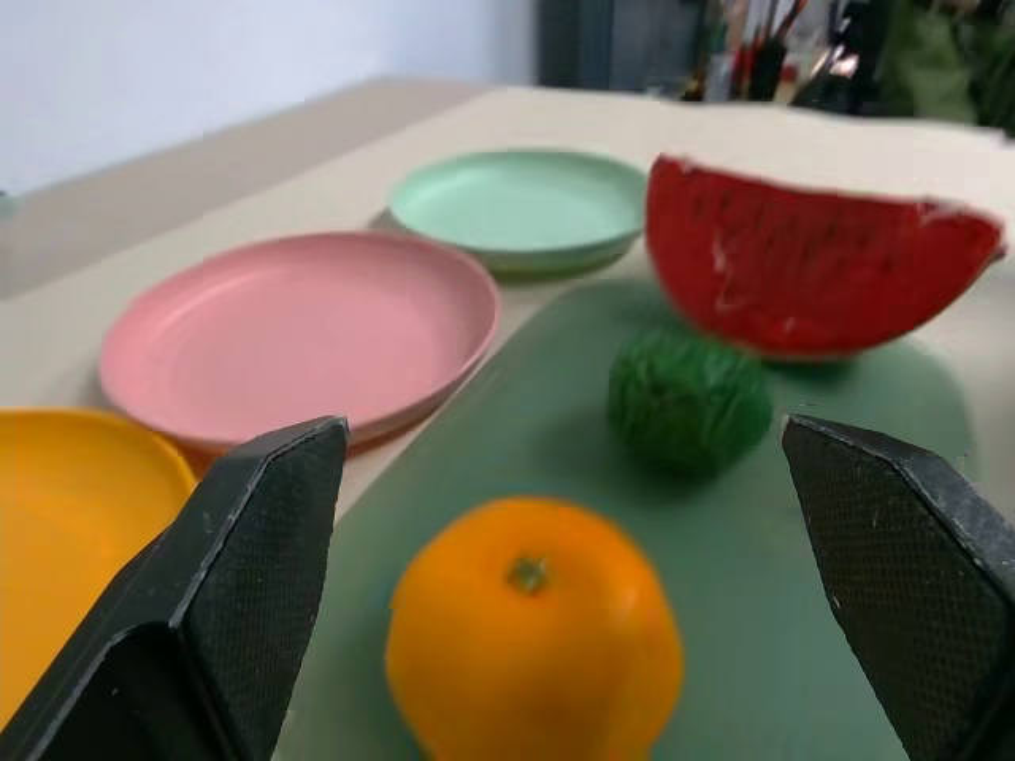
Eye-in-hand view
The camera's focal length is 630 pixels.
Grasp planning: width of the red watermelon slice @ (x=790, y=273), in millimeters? 75 mm
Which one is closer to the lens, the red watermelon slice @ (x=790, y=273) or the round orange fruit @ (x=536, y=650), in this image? The round orange fruit
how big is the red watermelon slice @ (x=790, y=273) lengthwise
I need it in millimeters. 137 mm
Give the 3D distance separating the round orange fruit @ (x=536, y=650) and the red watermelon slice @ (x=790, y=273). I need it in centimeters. 22.8 cm
